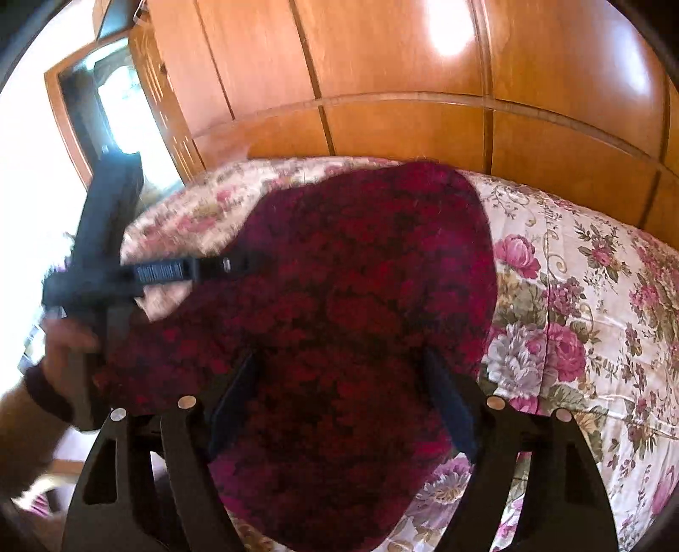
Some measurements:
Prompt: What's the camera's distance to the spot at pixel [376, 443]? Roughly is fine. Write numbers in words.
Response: ten centimetres

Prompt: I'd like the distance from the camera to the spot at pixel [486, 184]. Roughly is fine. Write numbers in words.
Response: thirty centimetres

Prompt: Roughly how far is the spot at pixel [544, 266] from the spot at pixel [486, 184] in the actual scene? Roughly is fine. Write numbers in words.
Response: sixteen centimetres

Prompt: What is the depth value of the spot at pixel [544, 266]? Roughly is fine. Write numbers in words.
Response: twenty centimetres

